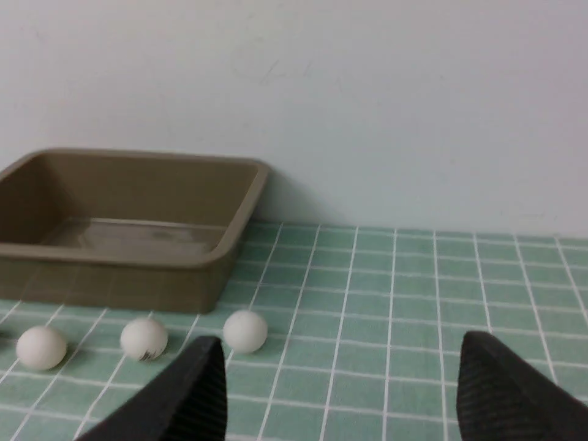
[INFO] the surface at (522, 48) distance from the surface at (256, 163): 0.31 meters
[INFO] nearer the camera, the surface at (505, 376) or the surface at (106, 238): the surface at (505, 376)
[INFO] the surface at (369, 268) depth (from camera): 0.63 meters
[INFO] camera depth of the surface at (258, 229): 0.71 meters
